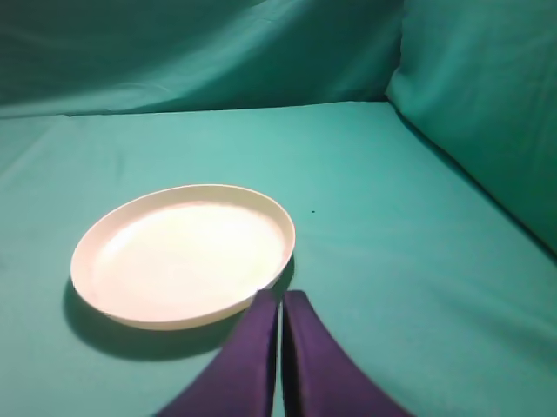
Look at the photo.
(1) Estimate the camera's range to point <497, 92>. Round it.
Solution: approx. 40 centimeters
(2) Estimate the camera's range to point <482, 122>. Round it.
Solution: approx. 42 centimeters
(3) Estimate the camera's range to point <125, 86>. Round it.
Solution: approx. 68 centimeters
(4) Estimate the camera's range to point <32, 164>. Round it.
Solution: approx. 54 centimeters
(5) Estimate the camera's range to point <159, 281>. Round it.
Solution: approx. 35 centimeters
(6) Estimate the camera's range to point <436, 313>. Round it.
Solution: approx. 31 centimeters
